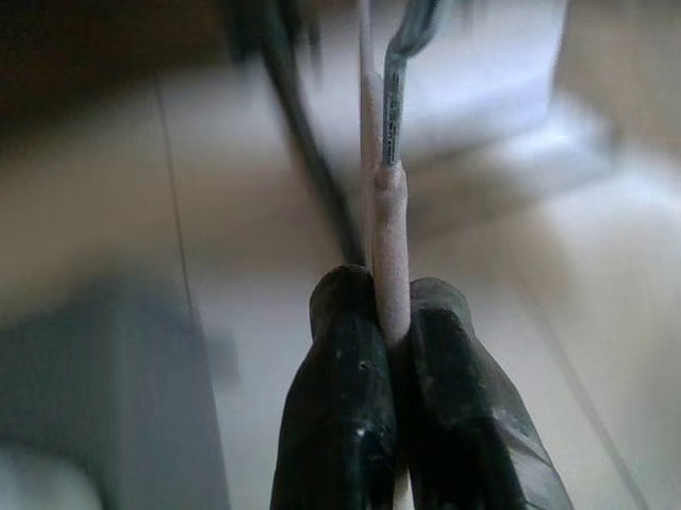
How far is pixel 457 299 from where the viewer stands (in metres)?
0.077

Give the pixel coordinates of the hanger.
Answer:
(388,228)

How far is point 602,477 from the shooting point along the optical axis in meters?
0.612

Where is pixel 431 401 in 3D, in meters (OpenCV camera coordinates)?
(0.012, 0.020, 0.060)

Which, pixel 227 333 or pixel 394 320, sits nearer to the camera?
pixel 394 320

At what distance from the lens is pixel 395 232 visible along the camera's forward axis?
0.072 meters

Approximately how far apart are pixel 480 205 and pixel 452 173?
96 mm

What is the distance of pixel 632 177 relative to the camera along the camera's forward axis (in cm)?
84.9

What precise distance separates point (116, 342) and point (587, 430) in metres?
0.659

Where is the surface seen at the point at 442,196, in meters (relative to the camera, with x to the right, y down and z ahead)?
(0.200, -0.120, 0.900)

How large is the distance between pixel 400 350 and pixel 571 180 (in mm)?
923

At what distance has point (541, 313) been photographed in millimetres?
784

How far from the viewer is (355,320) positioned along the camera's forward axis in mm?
69

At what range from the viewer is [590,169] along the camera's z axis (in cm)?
86.9

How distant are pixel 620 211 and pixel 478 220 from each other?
10.45 inches

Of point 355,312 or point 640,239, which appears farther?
point 640,239

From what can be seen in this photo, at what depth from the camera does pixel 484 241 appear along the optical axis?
0.844 metres
